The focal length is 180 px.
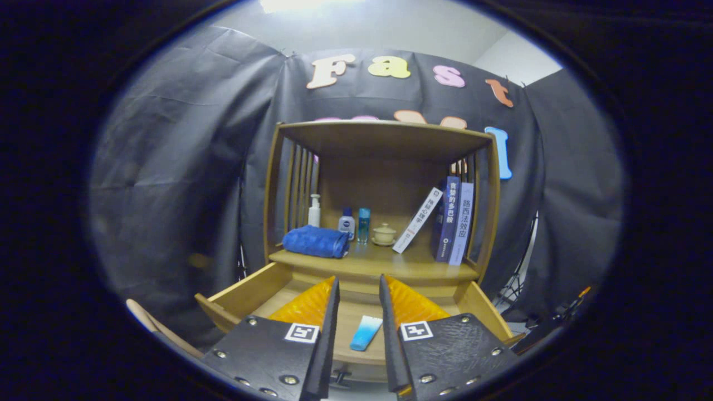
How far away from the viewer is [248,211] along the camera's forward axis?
71.8 cm

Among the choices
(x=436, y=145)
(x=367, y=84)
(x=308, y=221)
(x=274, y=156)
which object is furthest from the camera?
(x=367, y=84)

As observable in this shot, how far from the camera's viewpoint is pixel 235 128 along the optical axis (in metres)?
0.592

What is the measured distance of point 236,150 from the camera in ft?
2.108

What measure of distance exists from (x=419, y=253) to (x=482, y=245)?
0.763 ft

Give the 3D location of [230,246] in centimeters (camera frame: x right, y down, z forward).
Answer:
(-59.4, 20.0, 66.0)

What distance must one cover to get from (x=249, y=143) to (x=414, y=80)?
0.937m

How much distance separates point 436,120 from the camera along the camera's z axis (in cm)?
70.8

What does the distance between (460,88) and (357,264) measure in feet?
3.722

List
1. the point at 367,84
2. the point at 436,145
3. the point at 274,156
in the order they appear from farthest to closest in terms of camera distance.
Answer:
the point at 367,84 > the point at 436,145 > the point at 274,156

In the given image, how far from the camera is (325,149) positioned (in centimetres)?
60.2

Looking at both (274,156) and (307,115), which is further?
(307,115)

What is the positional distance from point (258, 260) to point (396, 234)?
651 millimetres

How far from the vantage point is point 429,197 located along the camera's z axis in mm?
522

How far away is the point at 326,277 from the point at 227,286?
0.607 metres

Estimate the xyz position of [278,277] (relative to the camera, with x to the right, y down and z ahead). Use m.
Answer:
(-0.224, 0.217, 0.427)

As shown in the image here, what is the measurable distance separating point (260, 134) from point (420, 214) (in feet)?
2.669

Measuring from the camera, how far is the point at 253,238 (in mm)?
726

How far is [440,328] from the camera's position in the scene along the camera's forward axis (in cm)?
5.4

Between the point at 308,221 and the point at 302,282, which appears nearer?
the point at 302,282

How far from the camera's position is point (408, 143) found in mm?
480

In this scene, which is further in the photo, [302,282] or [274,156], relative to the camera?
[302,282]

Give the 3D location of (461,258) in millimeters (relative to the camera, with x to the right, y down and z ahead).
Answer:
(269, 153, 418)
